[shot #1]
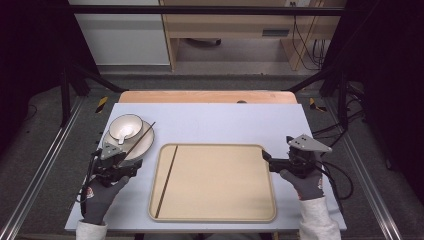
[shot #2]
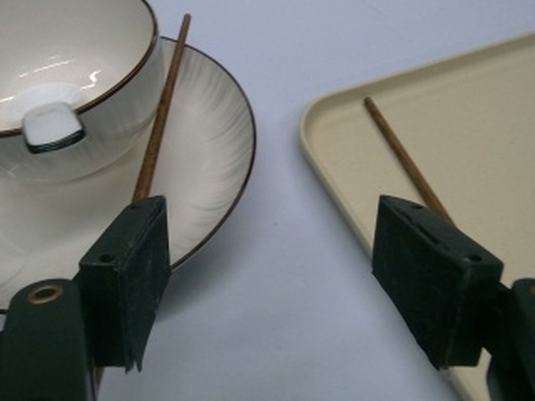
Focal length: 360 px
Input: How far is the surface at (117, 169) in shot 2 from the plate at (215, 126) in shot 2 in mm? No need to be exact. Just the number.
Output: 61
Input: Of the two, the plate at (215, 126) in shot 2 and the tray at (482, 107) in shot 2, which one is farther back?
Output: tray
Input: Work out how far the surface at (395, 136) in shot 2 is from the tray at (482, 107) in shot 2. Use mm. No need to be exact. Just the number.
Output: 70
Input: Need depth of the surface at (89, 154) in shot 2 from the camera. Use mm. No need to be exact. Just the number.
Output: 148
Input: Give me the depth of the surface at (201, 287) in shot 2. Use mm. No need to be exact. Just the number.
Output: 171
